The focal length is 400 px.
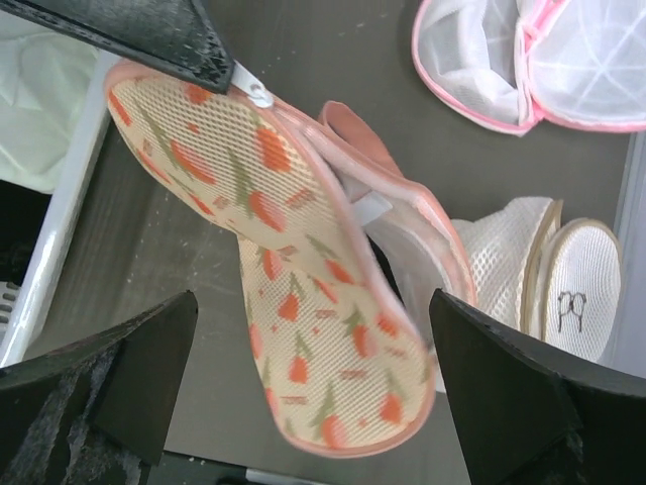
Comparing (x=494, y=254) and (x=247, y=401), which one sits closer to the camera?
(x=494, y=254)

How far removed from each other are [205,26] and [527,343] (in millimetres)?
139

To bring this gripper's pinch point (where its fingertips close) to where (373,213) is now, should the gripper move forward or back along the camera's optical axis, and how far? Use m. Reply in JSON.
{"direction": "forward", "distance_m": 0.028}

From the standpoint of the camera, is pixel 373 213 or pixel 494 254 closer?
pixel 373 213

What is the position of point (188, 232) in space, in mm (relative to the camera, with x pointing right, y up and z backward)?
(-122, 12, -357)

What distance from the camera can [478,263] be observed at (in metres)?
0.30

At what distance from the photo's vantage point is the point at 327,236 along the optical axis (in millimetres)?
179

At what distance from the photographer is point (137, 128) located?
199 millimetres

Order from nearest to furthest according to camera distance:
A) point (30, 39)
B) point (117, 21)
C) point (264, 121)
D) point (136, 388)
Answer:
point (136, 388)
point (117, 21)
point (264, 121)
point (30, 39)

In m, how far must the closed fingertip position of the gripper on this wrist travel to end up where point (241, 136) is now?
0.07

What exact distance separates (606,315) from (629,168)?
0.17 meters

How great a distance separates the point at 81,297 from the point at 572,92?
50.2cm

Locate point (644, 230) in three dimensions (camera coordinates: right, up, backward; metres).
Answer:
(0.353, 0.016, -0.428)

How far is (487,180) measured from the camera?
15.88 inches

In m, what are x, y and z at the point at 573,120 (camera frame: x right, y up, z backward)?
(0.240, 0.119, -0.373)

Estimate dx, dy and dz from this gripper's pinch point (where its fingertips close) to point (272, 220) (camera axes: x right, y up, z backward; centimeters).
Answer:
(-2.1, 3.2, -4.2)

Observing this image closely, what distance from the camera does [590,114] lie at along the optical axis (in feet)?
1.23

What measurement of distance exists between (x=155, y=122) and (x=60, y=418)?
151 millimetres

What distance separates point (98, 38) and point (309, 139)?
0.08 m

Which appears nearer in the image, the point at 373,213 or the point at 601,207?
the point at 373,213

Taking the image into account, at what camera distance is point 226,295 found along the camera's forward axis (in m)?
0.36

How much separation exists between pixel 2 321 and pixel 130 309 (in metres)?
0.10

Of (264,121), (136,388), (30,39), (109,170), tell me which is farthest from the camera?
(109,170)

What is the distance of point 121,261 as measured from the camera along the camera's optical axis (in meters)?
0.35

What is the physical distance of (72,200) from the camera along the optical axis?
0.24 meters

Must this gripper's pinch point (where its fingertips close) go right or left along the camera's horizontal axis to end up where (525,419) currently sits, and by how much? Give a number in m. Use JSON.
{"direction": "right", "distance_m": 0.046}

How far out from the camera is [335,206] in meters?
0.17
